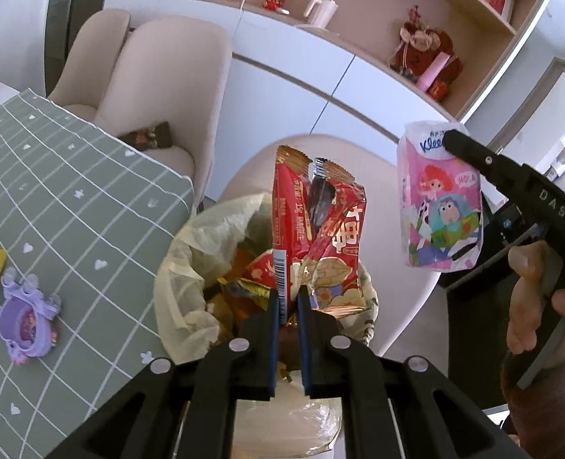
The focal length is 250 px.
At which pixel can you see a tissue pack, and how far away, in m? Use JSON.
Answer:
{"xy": [439, 203], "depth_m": 0.161}

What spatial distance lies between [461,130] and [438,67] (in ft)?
2.750

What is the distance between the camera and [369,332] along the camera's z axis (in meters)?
0.221

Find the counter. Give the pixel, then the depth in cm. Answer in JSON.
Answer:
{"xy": [84, 203], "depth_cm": 23.5}

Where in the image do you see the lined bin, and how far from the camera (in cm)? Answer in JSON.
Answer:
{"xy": [190, 269], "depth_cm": 20.4}

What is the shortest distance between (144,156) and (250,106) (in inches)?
26.82

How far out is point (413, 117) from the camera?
0.724 m

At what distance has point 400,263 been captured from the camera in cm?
36.6

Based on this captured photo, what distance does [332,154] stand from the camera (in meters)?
0.311

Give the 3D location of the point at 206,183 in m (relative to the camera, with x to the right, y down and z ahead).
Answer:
(-0.248, -0.151, 0.786)

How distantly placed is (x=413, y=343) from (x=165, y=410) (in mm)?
1602

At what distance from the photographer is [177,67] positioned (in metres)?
0.643

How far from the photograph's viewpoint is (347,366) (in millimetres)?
67

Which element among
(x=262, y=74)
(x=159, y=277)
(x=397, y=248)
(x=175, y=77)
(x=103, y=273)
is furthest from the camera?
(x=262, y=74)

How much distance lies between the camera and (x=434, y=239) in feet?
0.528

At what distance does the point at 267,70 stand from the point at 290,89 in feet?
0.367

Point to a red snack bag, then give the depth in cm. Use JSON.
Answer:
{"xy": [325, 229], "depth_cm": 13.4}

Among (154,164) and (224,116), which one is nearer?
(154,164)

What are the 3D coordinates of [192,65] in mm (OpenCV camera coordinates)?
(-290, -530, 643)

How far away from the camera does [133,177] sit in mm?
286

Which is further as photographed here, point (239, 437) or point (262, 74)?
point (262, 74)
